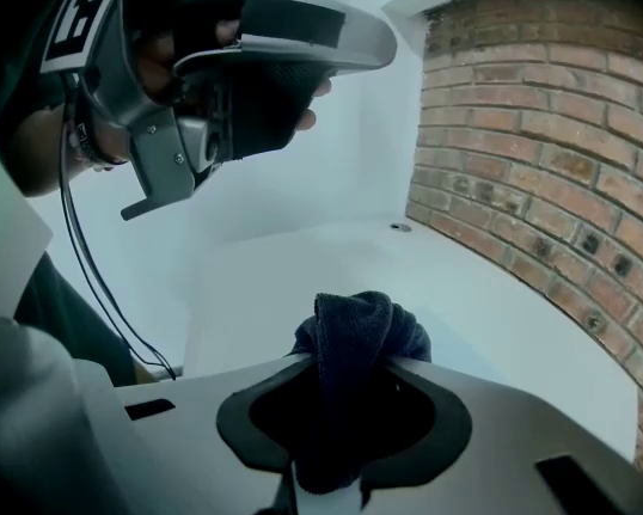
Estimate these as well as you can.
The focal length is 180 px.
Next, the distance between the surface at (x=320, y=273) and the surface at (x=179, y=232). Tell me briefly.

Somewhere around 40.2cm.

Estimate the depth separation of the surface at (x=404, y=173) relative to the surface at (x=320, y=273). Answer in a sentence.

The surface at (x=404, y=173) is 18.8cm farther back.

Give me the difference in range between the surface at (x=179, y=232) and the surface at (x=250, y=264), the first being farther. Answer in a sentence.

My estimate is 6.4cm.

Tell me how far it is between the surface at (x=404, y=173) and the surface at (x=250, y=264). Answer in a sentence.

That's roughly 52.0cm.

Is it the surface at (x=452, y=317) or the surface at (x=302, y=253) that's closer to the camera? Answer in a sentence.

The surface at (x=452, y=317) is the nearer one.

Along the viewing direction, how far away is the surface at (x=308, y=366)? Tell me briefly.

Roughly 8.1cm.

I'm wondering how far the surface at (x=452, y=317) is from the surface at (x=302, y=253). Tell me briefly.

approx 30.1cm

